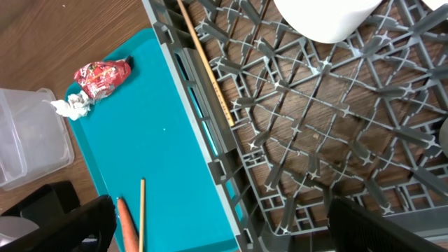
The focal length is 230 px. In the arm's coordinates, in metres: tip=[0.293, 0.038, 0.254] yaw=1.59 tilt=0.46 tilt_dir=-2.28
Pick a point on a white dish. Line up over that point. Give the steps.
White dish: pixel (329, 14)
Where the gripper would land: (284, 128)
Offset right in the picture ≈ 0.046 m
Offset up in the picture ≈ 0.125 m
Picture right, in the arm's axes = (cos(yaw), sin(yaw)) = (cos(1.59), sin(1.59)) = (-0.019, 1.000)
Picture up, in the arm's axes = (-sin(yaw), cos(yaw)) = (-1.000, -0.019)
Move = offset right · picture right + offset up · picture up = 0.046 · (-0.019, 1.000) + 0.125 · (-1.000, -0.019) = (-0.126, 0.044) m
Target = tip + move = (0.293, 0.038) + (-0.126, 0.044) = (0.167, 0.082) m
Distance to move = √((-0.126)² + 0.044²) = 0.133 m
Lined up before moving (within 0.02 m)? 0.133 ≥ 0.02, so no
